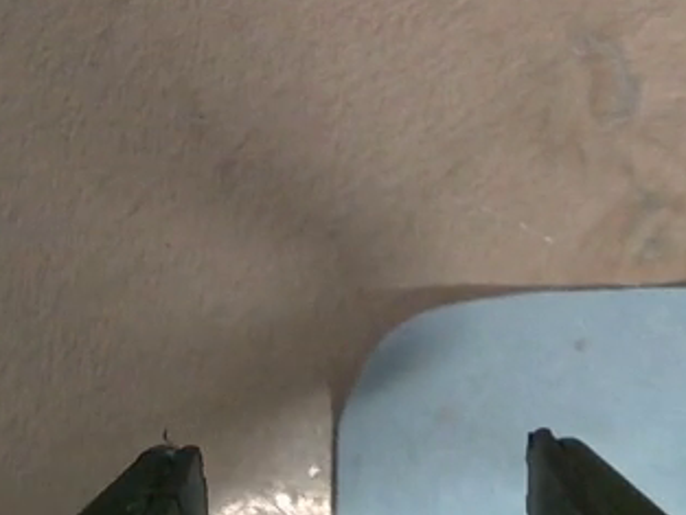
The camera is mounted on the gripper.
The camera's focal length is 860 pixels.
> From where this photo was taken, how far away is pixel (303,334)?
~110 mm
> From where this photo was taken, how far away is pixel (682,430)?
~137 mm
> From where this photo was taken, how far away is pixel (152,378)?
~104 mm
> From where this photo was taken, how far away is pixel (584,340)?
~126 mm
